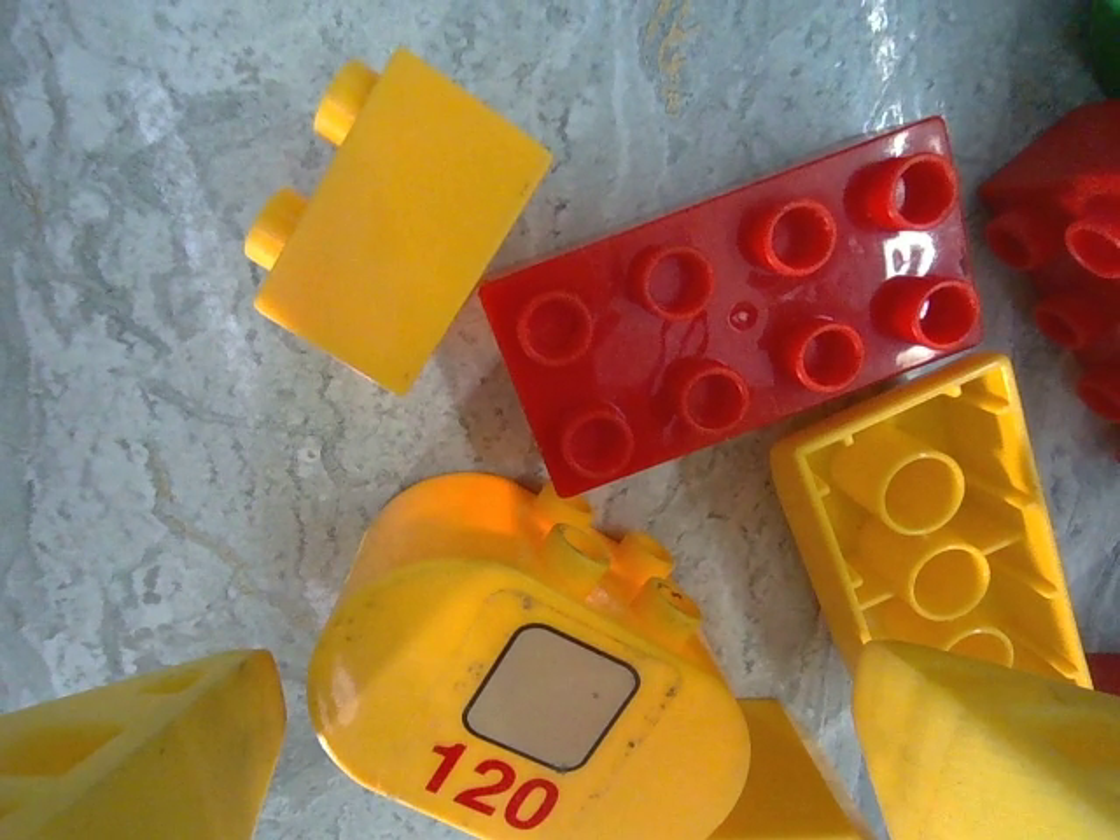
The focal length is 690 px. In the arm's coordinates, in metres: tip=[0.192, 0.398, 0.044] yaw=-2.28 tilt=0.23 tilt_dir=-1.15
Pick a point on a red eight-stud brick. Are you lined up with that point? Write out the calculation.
Red eight-stud brick: at (744, 298)
Where the gripper would land: (570, 679)
Offset right in the image ≈ 0.024 m
Offset up in the image ≈ 0.051 m
Image right, in the arm's axes = (cos(yaw), sin(yaw)) = (cos(-2.28), sin(-2.28)) = (-0.651, -0.759)
Image up, in the arm's axes = (-sin(yaw), cos(yaw)) = (0.759, -0.651)
Move = offset right × image right + offset up × image up = 0.024 × (-0.651, -0.759) + 0.051 × (0.759, -0.651) = (0.023, -0.051) m
Target = tip + move = (0.192, 0.398) + (0.023, -0.051) = (0.215, 0.347) m
Distance to move = √(0.023² + (-0.051)²) = 0.056 m
Lined up (within 0.02 m)? 0.056 ≥ 0.02, so no
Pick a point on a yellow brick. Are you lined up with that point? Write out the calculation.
Yellow brick: at (403, 210)
Where the gripper would land: (570, 679)
Offset right in the image ≈ -0.017 m
Offset up in the image ≈ 0.062 m
Image right, in the arm's axes = (cos(yaw), sin(yaw)) = (cos(-2.28), sin(-2.28)) = (-0.651, -0.759)
Image up, in the arm's axes = (-sin(yaw), cos(yaw)) = (0.759, -0.651)
Move = offset right × image right + offset up × image up = -0.017 × (-0.651, -0.759) + 0.062 × (0.759, -0.651) = (0.058, -0.027) m
Target = tip + move = (0.192, 0.398) + (0.058, -0.027) = (0.250, 0.371) m
Distance to move = √(0.058² + (-0.027)²) = 0.064 m
Lined up (within 0.02 m)? 0.064 ≥ 0.02, so no
